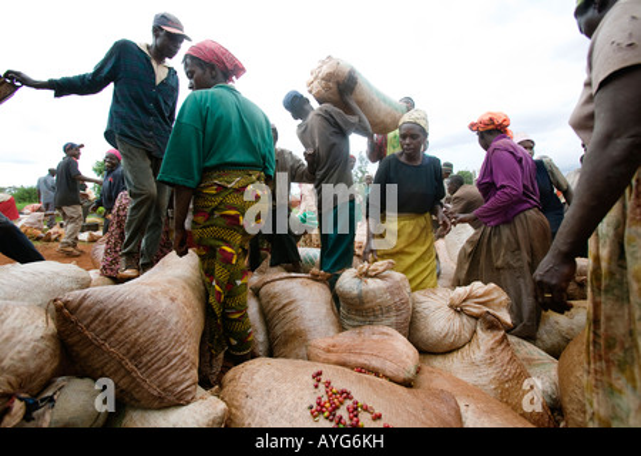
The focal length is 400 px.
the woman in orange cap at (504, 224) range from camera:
283.3 cm
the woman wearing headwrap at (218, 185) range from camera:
195.5 cm
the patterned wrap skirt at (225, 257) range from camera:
195.9 cm
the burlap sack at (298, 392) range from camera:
153.1 cm
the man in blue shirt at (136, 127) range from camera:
251.8 cm
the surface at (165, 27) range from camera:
252.2 cm
